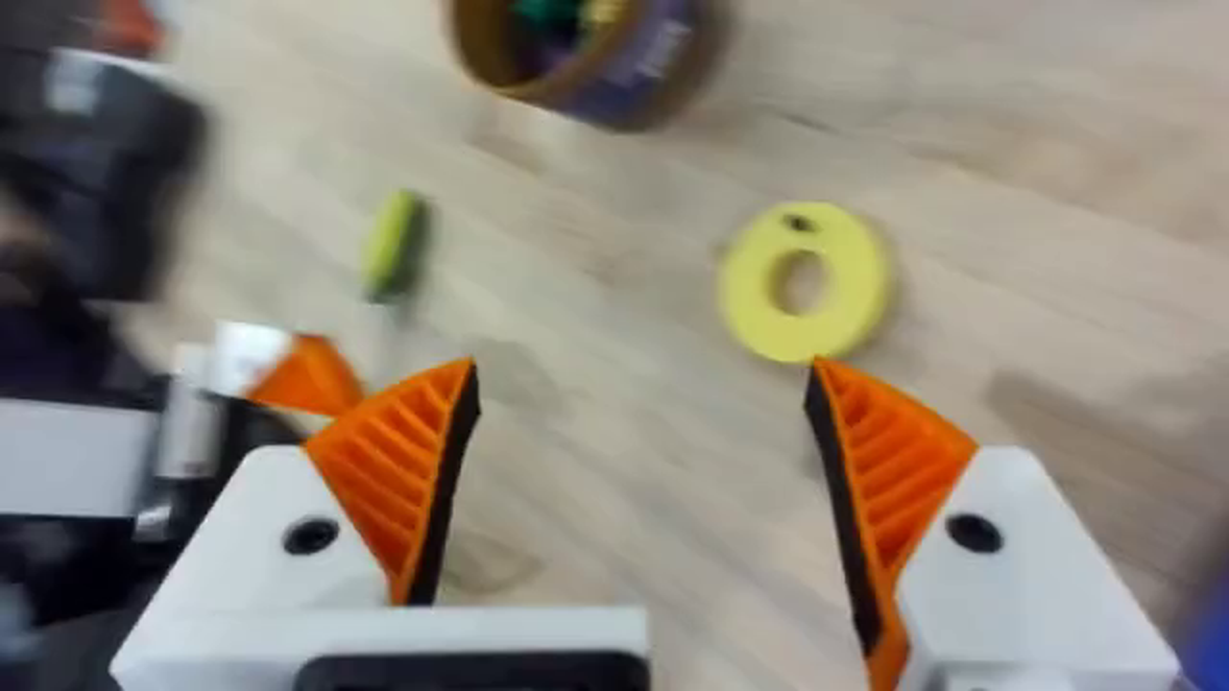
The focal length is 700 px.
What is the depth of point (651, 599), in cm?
44.0
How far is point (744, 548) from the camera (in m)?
0.411
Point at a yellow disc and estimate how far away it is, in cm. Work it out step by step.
Location: (803, 227)
Opposite edges: (721, 283), (890, 283)
Size in the image = 890 - 721 = 169 px
Real size ≈ 9.2 cm
Depth = focal length * real size / size in the image = 700 * 9.2 / 169 = 38.1 cm
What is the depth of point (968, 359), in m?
0.354
